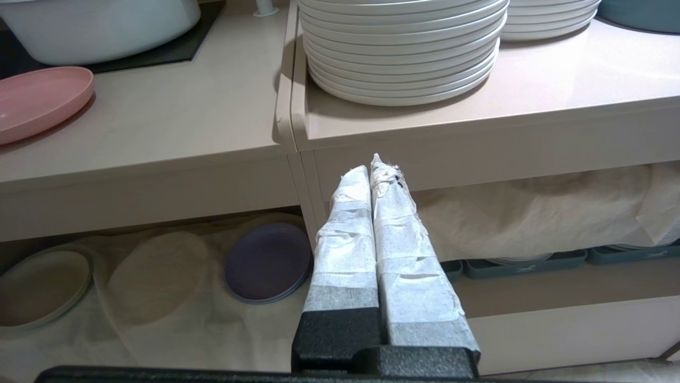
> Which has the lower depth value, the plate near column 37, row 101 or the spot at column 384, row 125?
The spot at column 384, row 125 is closest.
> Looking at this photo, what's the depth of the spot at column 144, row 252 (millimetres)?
807 mm, roughly.
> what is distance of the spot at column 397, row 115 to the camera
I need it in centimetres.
Maybe 36.7 cm.
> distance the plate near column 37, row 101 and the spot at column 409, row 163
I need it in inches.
Around 21.4 in.
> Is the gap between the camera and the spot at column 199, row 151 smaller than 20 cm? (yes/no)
no
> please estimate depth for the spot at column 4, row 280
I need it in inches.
The depth is 30.5 in.
